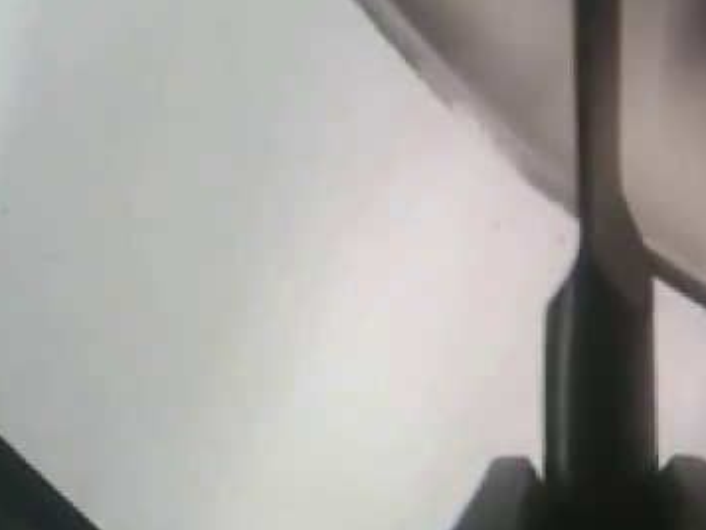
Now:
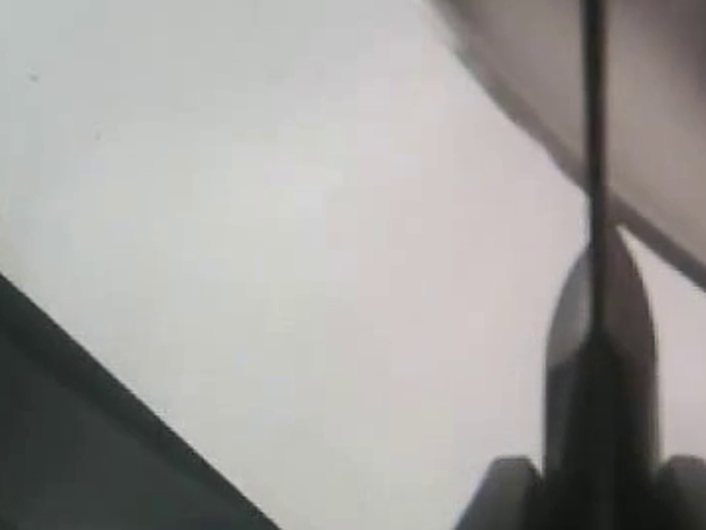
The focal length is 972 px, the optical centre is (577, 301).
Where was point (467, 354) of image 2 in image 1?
[402, 442]
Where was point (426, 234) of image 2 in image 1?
[359, 325]
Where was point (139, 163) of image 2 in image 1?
[98, 279]
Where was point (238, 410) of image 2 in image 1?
[187, 522]
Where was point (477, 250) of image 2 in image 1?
[406, 336]
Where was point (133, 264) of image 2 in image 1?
[90, 379]
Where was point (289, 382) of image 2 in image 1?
[236, 487]
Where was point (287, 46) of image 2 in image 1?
[231, 159]
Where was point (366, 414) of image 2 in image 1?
[310, 514]
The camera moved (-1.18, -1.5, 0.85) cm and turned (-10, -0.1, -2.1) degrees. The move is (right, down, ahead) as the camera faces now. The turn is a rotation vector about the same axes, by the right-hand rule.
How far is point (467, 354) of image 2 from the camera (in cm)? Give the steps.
Same point in image 1: (402, 442)
Lens distortion: small
Corrected for the turn = (402, 442) rotated by (10, 0.1, 2.1) degrees = (403, 265)
Parallax in y = 265 - 354 = -89 px
Pixels from centre = 265 - 301 = -36 px
Depth = (focal length * move down - pixels from centre * move ahead) / parallax = (972 * (-1.5) - (-36) * 0.85) / (-89) = (-1458 - (-30.6)) / (-89) = -1427.4 / (-89) = 16.0 cm
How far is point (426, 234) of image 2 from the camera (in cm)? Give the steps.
Same point in image 1: (359, 325)
Lens distortion: small
Corrected for the turn = (359, 325) rotated by (10, 0.1, 2.1) degrees = (361, 146)
Parallax in y = 146 - 234 = -88 px
Pixels from centre = 146 - 301 = -155 px
Depth = (focal length * move down - pixels from centre * move ahead) / parallax = (972 * (-1.5) - (-155) * 0.85) / (-88) = (-1458 - (-131.75)) / (-88) = -1326.25 / (-88) = 15.1 cm
